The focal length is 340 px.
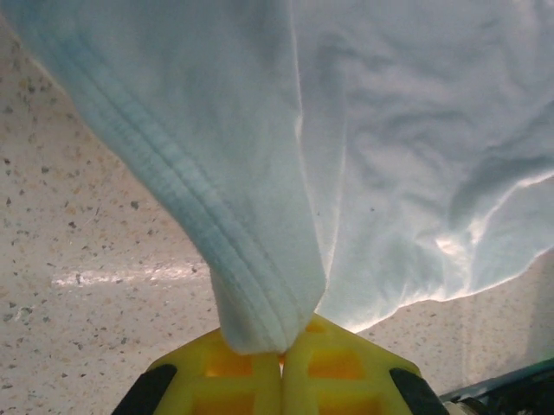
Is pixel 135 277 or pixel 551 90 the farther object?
pixel 551 90

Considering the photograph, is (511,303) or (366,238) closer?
(366,238)

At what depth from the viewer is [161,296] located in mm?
178

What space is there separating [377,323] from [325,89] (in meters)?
0.18

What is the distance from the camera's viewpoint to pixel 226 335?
2.91 inches

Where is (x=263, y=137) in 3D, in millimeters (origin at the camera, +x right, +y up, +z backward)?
(-6, 31, -151)

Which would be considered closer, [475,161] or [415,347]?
[475,161]

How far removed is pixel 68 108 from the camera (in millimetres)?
138

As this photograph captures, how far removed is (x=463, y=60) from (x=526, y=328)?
12.51 inches

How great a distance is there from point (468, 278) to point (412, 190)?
0.10m

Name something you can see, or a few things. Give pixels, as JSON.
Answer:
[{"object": "white t-shirt", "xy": [260, 173]}]

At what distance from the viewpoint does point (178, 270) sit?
17.8 centimetres

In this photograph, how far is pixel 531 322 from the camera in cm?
37.0

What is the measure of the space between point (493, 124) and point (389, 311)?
0.496 feet

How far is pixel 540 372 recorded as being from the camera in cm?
41.8

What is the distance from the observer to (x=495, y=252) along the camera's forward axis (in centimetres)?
26.1

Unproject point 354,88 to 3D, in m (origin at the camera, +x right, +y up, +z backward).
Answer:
(0.043, 0.066, -0.187)

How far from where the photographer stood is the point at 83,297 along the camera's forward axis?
161mm
